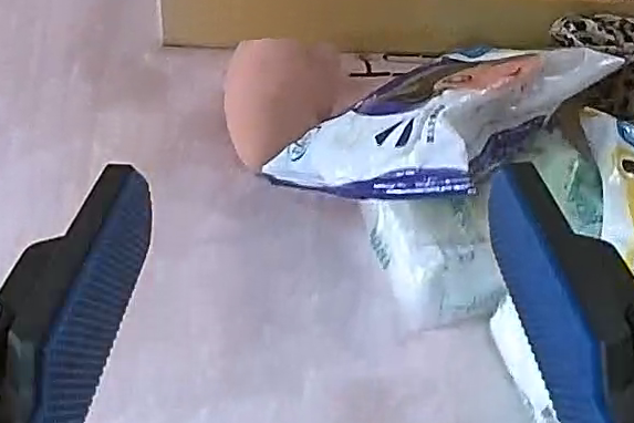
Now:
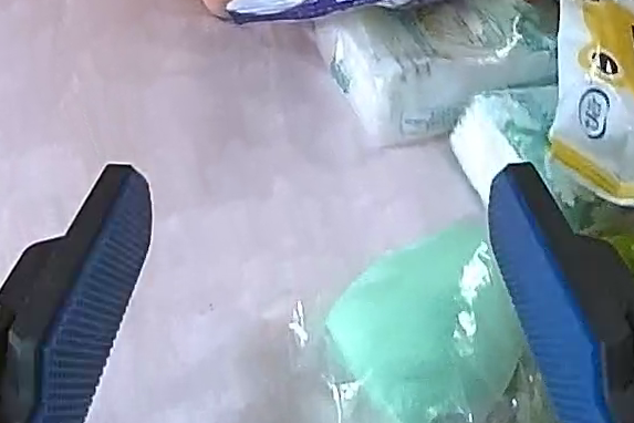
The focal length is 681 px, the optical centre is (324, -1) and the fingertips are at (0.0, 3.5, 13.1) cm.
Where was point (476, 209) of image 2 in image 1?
[514, 418]
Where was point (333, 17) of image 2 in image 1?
[374, 199]
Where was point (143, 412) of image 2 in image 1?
out of view
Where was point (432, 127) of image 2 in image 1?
[473, 310]
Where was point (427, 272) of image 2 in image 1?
out of view
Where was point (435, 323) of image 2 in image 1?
out of view
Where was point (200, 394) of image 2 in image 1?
out of view
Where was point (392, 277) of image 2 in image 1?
out of view
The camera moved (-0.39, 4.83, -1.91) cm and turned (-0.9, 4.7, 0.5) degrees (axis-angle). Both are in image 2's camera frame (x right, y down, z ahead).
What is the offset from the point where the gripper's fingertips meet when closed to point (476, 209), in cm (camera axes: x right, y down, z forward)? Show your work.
In image 1: (514, 418)
Lens distortion: too large to triangulate
Depth by eye ≈ 18.8 cm
Right of the camera ≈ 4.4 cm
Down from the camera ≈ 6.1 cm
From the fingertips = (right, down, depth) - fingertips = (4.4, 6.1, 18.8) - (0.0, 3.5, 13.1) = (4.4, 2.6, 5.7) cm
If I closed now, would that point be between the fingertips? no
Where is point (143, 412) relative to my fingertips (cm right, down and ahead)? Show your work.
In image 1: out of view, so can't triangulate
Depth by eye ≈ 12.6 cm
Right of the camera ≈ -4.0 cm
Down from the camera ≈ 9.1 cm
From the fingertips = (right, down, depth) - fingertips = (-4.0, 9.1, 12.6) - (0.0, 3.5, 13.1) = (-4.0, 5.6, -0.5) cm
If I closed now, would that point be between the fingertips? no
